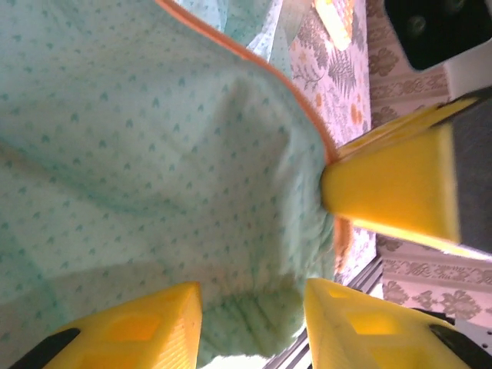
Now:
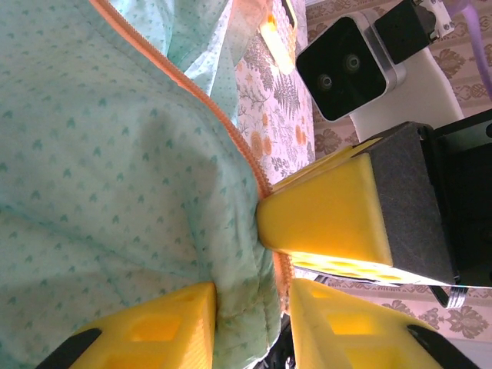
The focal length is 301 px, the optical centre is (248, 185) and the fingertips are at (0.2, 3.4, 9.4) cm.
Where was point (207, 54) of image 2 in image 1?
[262, 35]
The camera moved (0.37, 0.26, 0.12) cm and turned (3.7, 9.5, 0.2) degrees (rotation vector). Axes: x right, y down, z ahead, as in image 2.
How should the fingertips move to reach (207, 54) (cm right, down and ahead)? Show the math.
In image 1: (262, 35)
Lens distortion: small
Corrected for the turn = (262, 35) rotated by (-3.7, -9.5, -0.2) degrees = (212, 58)
Parallax in x = 212 - 207 = 5 px, too small to triangulate
Depth by eye ~ 23.2 cm
Right of the camera = (x - centre x) * depth / focal length = (207 - 248) * 23.2 / 301 = -3.2 cm
Down from the camera = (y - centre y) * depth / focal length = (54 - 185) * 23.2 / 301 = -10.1 cm
Offset = (right, down, depth) - fingertips = (-3.2, -10.1, 23.2) - (0.2, 3.4, 9.4) = (-3.4, -13.5, 13.8) cm
Would closing now pinch that exact spot? no
